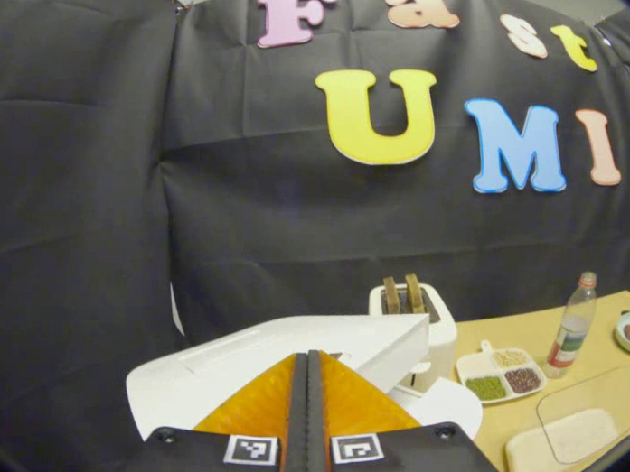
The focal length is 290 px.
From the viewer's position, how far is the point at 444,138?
0.72 m

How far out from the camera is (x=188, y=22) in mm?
767

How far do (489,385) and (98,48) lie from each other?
4.508 ft

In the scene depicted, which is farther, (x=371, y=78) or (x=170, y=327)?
(x=170, y=327)

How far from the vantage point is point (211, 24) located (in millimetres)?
761

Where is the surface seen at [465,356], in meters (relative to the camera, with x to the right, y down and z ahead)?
(0.310, 0.280, 0.488)

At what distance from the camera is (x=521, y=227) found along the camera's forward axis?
72.0cm

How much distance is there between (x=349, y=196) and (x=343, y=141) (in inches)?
6.86

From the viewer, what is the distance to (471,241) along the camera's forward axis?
75.7 cm

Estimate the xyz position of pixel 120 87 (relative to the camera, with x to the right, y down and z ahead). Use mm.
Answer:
(-607, -530, 640)

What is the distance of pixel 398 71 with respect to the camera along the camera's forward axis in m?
0.70

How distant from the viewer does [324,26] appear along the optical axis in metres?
0.71

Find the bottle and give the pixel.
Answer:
(572, 330)

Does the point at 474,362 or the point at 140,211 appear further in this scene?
the point at 140,211

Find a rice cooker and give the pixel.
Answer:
[253, 355]

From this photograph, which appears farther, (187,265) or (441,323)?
(187,265)

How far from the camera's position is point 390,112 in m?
0.73

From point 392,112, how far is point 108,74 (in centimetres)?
88.4

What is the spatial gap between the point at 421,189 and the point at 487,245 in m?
0.28
